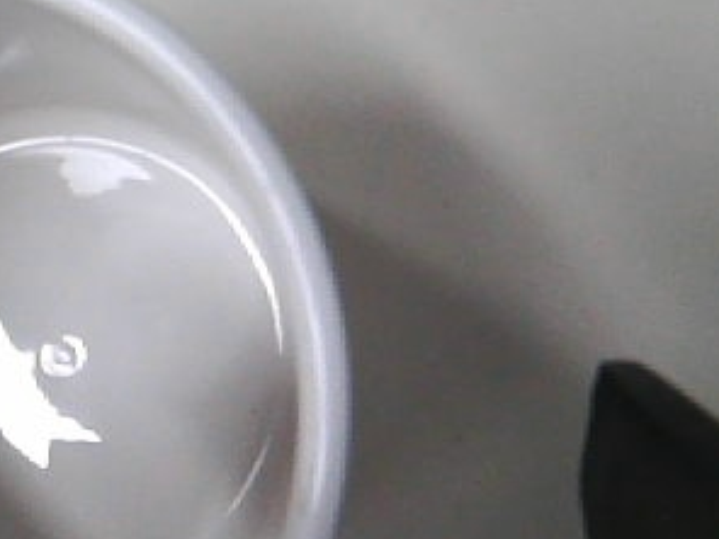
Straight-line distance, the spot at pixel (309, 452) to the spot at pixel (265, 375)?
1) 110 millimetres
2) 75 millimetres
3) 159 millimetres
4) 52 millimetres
2)

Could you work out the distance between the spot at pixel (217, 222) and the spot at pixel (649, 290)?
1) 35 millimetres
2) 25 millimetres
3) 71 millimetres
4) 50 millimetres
3)

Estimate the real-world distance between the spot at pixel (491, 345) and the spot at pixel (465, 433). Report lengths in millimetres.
15 millimetres

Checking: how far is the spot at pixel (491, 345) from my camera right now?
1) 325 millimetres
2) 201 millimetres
2)

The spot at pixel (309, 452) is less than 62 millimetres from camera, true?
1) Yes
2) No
2)

